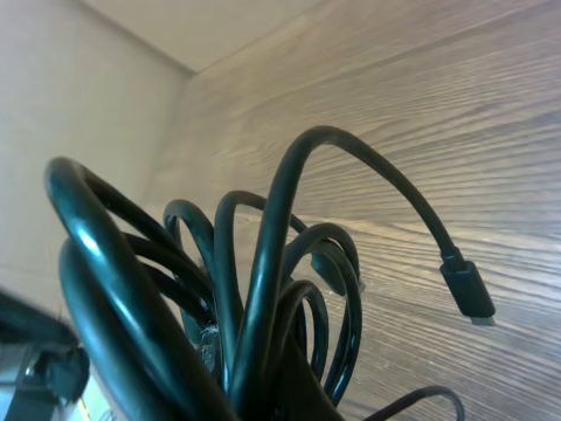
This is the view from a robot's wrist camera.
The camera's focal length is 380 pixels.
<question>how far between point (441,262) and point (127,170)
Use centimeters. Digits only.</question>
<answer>82.6</answer>
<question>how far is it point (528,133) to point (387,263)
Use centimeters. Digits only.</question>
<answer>16.5</answer>
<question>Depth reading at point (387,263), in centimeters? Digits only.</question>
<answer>38.1</answer>
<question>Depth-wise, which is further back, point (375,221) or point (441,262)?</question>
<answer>point (375,221)</answer>
